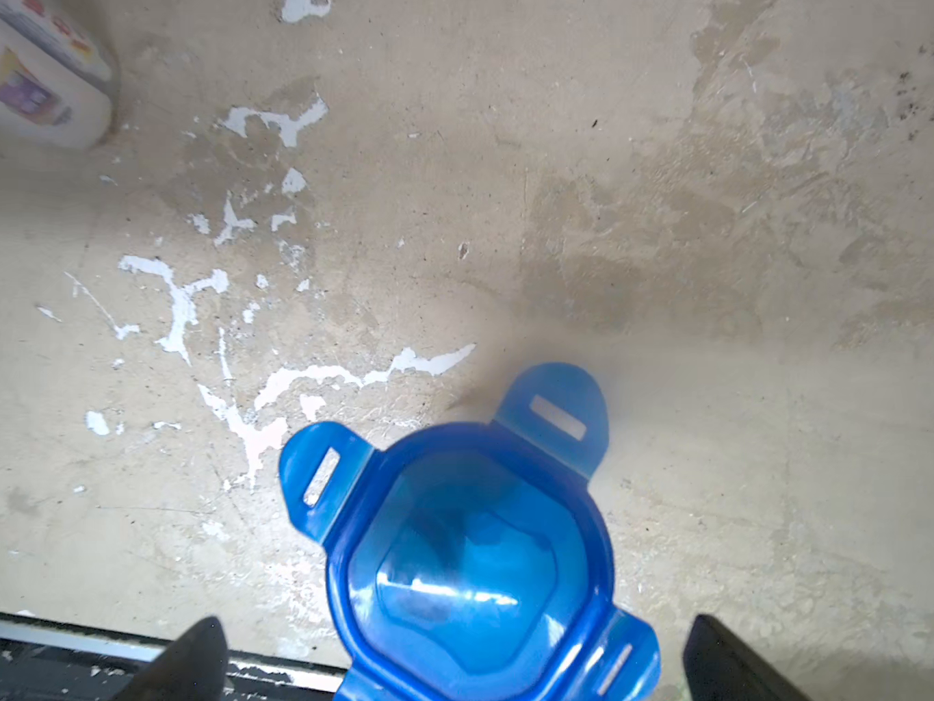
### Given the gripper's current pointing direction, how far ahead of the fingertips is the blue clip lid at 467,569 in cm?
3.5

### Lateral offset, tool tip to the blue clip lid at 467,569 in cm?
right 0.3

